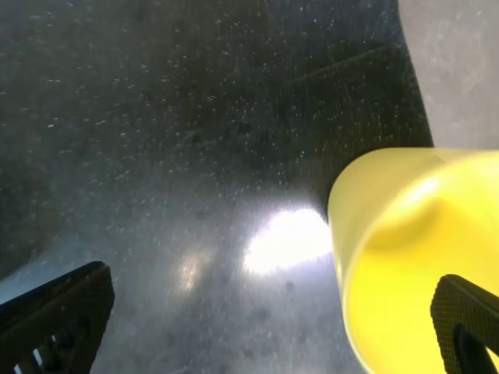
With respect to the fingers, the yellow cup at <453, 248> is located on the right.
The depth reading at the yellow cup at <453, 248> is 14.3 cm.
